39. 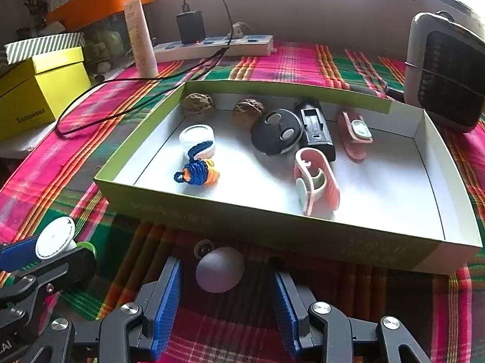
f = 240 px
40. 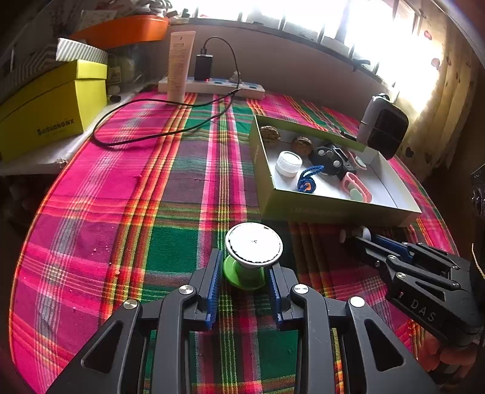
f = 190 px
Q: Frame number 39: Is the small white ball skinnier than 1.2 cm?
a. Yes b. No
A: b.
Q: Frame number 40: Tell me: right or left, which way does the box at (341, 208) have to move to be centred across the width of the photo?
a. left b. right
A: a.
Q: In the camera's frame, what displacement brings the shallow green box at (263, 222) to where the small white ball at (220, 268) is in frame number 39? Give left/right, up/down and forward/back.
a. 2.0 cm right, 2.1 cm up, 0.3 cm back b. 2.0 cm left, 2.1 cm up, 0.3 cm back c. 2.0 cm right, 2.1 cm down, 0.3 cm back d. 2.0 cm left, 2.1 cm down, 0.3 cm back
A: d.
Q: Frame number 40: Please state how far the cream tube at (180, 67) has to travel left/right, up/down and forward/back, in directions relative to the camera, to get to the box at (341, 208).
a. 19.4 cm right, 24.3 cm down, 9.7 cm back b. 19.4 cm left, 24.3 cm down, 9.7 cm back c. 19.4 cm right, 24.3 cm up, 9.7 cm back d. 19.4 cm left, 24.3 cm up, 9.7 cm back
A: a.
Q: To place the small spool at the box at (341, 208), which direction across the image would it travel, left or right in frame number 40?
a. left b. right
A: b.
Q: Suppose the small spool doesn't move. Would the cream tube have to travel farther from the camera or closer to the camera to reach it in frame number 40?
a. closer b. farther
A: a.
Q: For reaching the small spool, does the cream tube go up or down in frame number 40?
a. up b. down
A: b.
